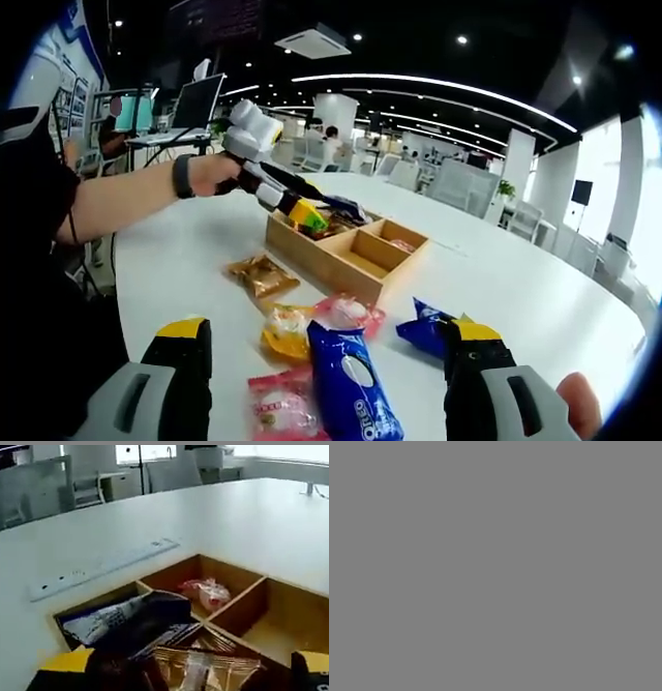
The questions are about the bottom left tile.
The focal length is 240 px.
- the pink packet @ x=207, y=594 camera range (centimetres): 23.7
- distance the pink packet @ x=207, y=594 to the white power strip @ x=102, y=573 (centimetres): 19.3
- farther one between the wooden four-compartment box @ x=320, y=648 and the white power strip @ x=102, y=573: white power strip
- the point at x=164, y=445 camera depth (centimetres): 315.5
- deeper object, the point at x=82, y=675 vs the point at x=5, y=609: point at x=5, y=609
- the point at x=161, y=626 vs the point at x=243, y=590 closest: point at x=161, y=626
